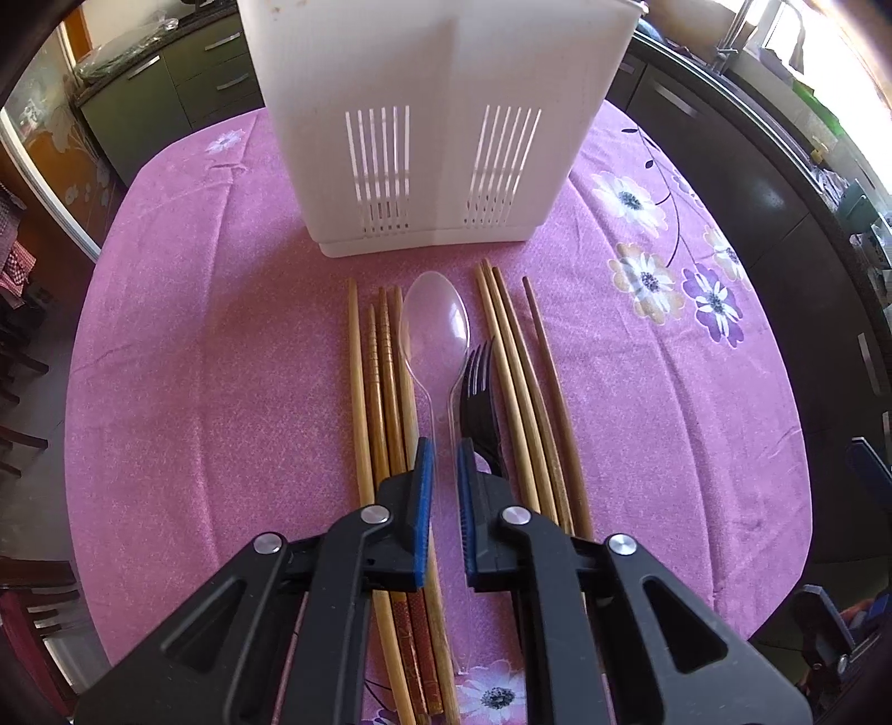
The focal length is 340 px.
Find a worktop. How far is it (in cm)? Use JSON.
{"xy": [195, 363], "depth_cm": 15.9}
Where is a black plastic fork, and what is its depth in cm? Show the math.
Pixel: (478, 399)
Edges: (459, 413), (494, 408)
Apparent span = √((494 - 459)² + (413 - 408)²) = 35 px
Physical span ≈ 1.6 cm
Depth = focal length · physical span / apparent span = 340 · 1.6 / 35 = 15.5 cm
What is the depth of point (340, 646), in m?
0.04
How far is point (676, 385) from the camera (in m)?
0.18
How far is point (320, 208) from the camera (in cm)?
14.5
